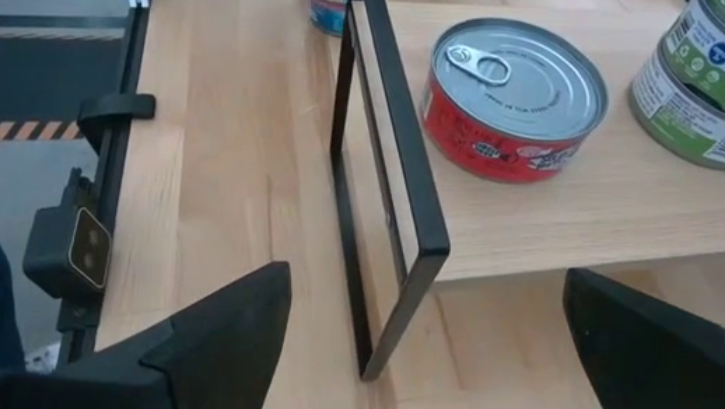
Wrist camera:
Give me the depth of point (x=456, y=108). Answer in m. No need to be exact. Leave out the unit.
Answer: 0.20
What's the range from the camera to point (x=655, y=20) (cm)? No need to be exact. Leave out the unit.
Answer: 31
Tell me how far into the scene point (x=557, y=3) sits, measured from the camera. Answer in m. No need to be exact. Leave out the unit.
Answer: 0.59
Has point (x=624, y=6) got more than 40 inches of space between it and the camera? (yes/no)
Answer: no
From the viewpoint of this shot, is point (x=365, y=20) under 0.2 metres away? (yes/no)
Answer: no
